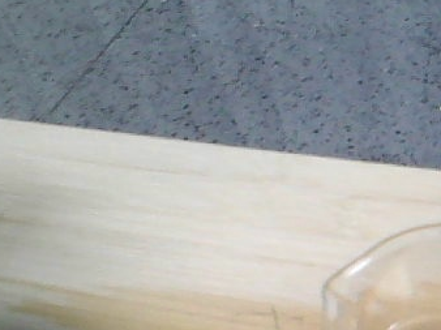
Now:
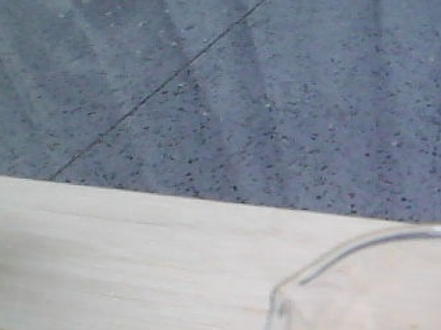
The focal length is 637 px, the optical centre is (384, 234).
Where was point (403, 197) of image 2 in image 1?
[398, 130]
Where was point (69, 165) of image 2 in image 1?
[65, 97]
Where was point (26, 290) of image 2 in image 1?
[57, 242]
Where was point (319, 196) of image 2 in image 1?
[316, 130]
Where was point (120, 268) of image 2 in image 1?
[141, 218]
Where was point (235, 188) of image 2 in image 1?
[234, 122]
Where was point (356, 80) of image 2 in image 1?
out of view
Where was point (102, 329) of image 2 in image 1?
[135, 280]
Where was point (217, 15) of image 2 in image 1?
out of view
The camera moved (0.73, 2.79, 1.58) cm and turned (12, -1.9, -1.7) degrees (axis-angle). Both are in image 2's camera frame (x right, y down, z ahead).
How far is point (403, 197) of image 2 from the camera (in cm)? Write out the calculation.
In image 1: (398, 130)
Lens distortion: small
Without the rotation = (398, 130) rotated by (-12, 1.9, 1.7) degrees = (420, 265)
Parallax in y = 265 - 197 = 68 px
Pixels from centre = 265 - 234 = 31 px
Depth = (focal length * move down - pixels from centre * move ahead) / parallax = (637 * 2.79 - 31 * 1.58) / 68 = (1777.23 - 48.98) / 68 = 1728.25 / 68 = 25.4 cm
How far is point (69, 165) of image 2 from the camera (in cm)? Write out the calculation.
In image 1: (65, 97)
Lens distortion: small
Without the rotation = (65, 97) rotated by (-12, 1.9, 1.7) degrees = (100, 225)
Parallax in y = 225 - 165 = 60 px
Pixels from centre = 225 - 234 = -9 px
Depth = (focal length * move down - pixels from centre * move ahead) / parallax = (637 * 2.79 - (-9) * 1.58) / 60 = (1777.23 - (-14.22)) / 60 = 1791.45 / 60 = 29.9 cm
